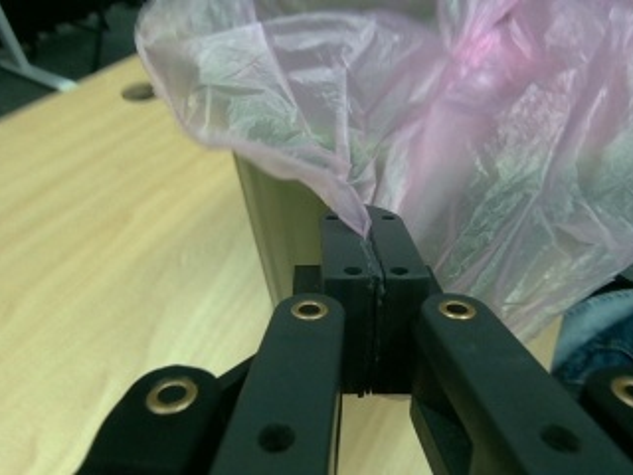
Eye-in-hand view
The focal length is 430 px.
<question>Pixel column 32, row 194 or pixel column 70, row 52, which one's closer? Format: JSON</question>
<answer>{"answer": "pixel column 32, row 194"}</answer>
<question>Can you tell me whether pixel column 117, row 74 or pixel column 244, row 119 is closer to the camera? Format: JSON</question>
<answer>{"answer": "pixel column 244, row 119"}</answer>
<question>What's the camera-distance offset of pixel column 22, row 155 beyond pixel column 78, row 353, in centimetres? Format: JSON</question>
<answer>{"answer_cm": 14.9}</answer>
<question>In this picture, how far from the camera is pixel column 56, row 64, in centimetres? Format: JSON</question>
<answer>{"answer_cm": 187.8}</answer>
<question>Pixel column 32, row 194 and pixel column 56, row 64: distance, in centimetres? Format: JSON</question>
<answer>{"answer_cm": 186.7}</answer>
